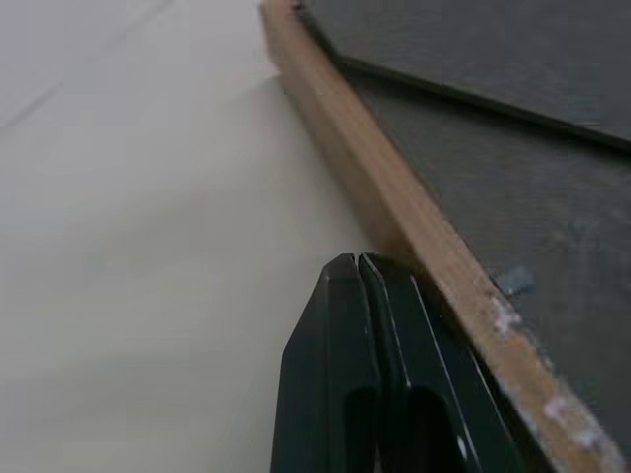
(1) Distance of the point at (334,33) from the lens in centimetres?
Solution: 10.4cm.
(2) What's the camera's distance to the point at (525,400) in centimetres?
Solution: 6.4cm.
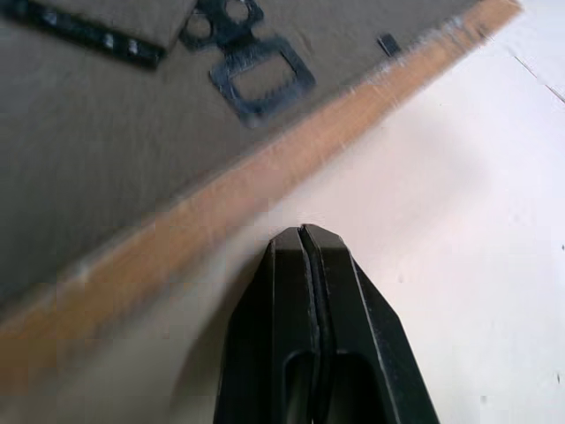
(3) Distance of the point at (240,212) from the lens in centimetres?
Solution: 8.2cm.
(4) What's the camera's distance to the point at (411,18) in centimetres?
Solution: 11.6cm.
